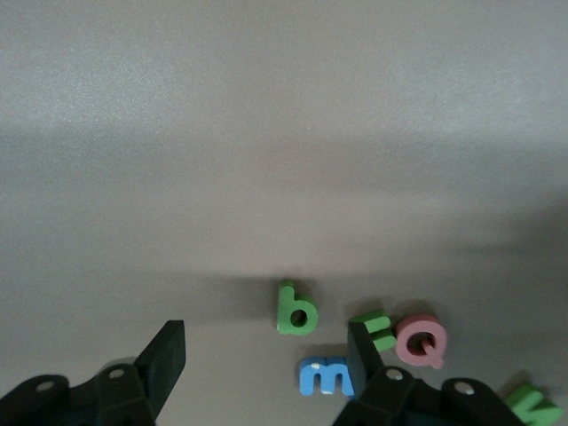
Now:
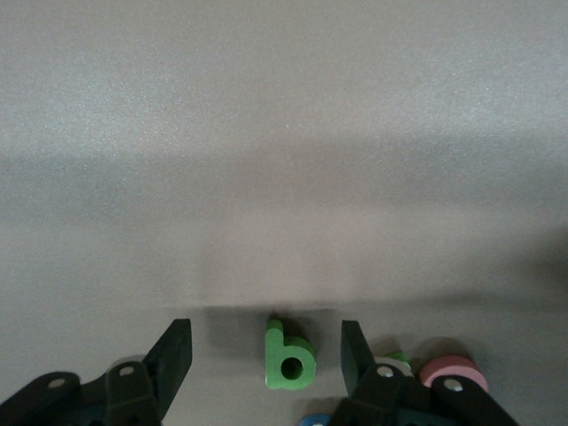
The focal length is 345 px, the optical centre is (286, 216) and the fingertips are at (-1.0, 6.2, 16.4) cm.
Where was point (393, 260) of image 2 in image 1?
[382, 238]
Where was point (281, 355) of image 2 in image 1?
[291, 307]
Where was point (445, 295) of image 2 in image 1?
[420, 266]
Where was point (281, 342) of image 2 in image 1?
[292, 297]
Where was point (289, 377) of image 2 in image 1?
[296, 325]
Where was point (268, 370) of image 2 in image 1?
[280, 319]
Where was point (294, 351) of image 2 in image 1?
[301, 305]
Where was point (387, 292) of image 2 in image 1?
[376, 263]
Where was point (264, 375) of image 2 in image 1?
[276, 323]
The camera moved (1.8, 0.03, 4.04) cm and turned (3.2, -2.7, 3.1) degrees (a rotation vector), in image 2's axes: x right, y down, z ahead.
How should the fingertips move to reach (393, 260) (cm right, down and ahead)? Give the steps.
Same point in image 1: (382, 238)
Lens distortion: small
Corrected for the turn = (382, 238) rotated by (-3.2, 2.7, -3.1) degrees = (402, 252)
Shift in x = 402 - 393 = 9 px, too small to triangulate
Depth by eye ≈ 15.8 cm
Right of the camera = (x - centre x) · depth / focal length = (393 - 286) · 15.8 / 345 = 4.9 cm
Down from the camera = (y - centre y) · depth / focal length = (260 - 216) · 15.8 / 345 = 2.0 cm
Offset = (right, down, depth) - fingertips = (4.9, 2.0, 15.8) - (-1.0, 6.2, 16.4) = (5.9, -4.2, -0.6) cm
If I closed now, would that point be between the fingertips? no
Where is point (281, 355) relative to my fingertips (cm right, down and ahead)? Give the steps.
Same point in image 1: (291, 307)
Lens distortion: small
Corrected for the turn = (291, 307) rotated by (-3.2, 2.7, -3.1) degrees = (313, 327)
Shift in x = 313 - 281 = 32 px
Pixels from centre = 313 - 286 = 27 px
Depth = (focal length · move right - pixels from centre · move ahead) / shift = (345 · 1.8 - 27 · 4.04) / 32 = (621 - 109.08) / 32 = 511.92 / 32 = 16.0 cm
Right of the camera = (x - centre x) · depth / focal length = (281 - 286) · 16.0 / 345 = -0.2 cm
Down from the camera = (y - centre y) · depth / focal length = (355 - 216) · 16.0 / 345 = 6.4 cm
Offset = (right, down, depth) - fingertips = (-0.2, 6.4, 16.0) - (-1.0, 6.2, 16.4) = (0.8, 0.2, -0.4) cm
If I closed now, would that point be between the fingertips? yes
